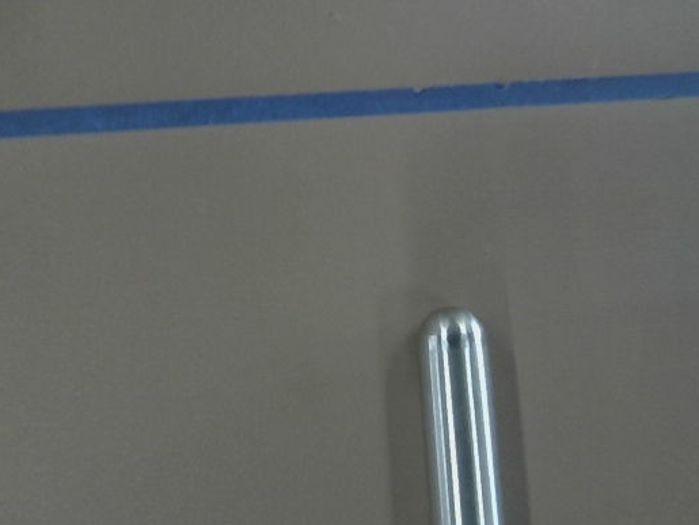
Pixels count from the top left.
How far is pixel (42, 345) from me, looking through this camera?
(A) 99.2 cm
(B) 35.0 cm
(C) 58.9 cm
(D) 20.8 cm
D
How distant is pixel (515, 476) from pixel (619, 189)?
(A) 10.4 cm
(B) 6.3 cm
A
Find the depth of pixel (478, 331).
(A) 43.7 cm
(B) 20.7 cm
B
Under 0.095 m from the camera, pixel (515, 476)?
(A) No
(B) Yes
A
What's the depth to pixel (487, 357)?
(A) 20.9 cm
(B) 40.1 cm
A
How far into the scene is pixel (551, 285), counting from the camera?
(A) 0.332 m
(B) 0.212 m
B
